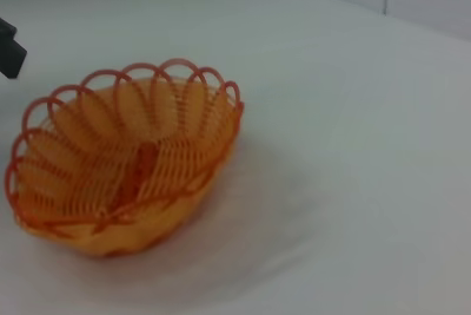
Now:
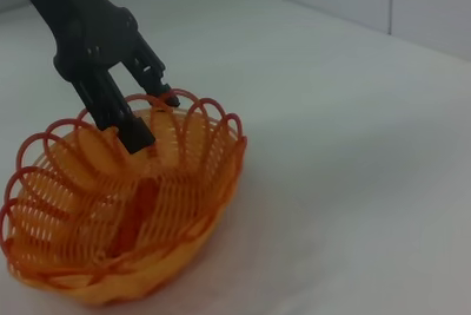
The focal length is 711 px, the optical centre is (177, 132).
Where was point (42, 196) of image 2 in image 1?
[47, 156]
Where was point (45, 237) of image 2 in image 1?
[49, 194]
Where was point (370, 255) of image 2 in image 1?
[360, 213]
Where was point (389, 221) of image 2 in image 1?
[379, 183]
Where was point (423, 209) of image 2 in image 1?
[412, 173]
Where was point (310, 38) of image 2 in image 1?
[307, 16]
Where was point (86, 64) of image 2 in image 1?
moved
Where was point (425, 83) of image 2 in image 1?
[418, 58]
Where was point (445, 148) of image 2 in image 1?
[435, 117]
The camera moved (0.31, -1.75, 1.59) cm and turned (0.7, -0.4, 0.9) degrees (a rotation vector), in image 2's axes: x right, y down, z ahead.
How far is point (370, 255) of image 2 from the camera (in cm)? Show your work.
Same point in image 1: (360, 213)
Lens distortion: small
With the camera's turn undone = (360, 213) rotated by (-0.7, 0.4, -0.9) degrees = (367, 219)
Disparity in y = 219 - 255 = -36 px
Pixels from centre = 219 - 132 = 87 px
Depth = (focal length * move down - pixels from centre * move ahead) / disparity = (711 * (-1.75) - 87 * 1.59) / (-36) = (-1244.25 - 138.33) / (-36) = -1382.58 / (-36) = 38.4 cm
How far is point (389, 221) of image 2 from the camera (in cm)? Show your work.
Same point in image 1: (379, 183)
Lens distortion: small
With the camera's turn undone = (379, 183) rotated by (-0.7, 0.4, -0.9) degrees = (385, 189)
Disparity in y = 189 - 221 = -32 px
Pixels from centre = 189 - 132 = 57 px
Depth = (focal length * move down - pixels from centre * move ahead) / disparity = (711 * (-1.75) - 57 * 1.59) / (-32) = (-1244.25 - 90.63) / (-32) = -1334.88 / (-32) = 41.7 cm
